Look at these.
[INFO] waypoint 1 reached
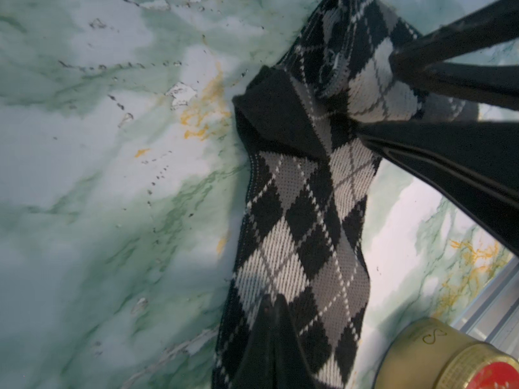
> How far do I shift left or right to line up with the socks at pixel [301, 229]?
0.016 metres to the right
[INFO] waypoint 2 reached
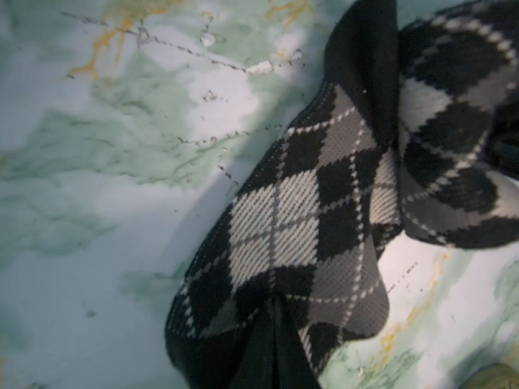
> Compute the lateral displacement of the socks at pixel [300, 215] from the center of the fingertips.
0.012 metres to the right
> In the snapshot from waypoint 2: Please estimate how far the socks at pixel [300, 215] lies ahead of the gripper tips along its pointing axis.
0.006 metres
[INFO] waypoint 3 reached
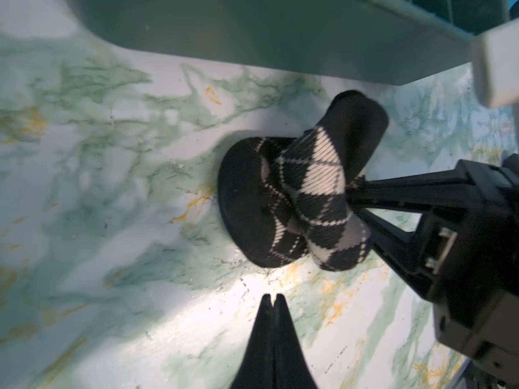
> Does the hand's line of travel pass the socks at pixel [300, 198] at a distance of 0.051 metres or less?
yes
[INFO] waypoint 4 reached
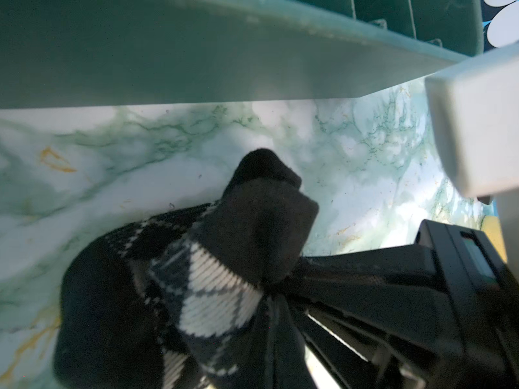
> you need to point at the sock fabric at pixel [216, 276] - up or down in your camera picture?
up
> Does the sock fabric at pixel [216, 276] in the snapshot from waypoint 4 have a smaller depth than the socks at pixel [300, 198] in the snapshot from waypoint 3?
yes
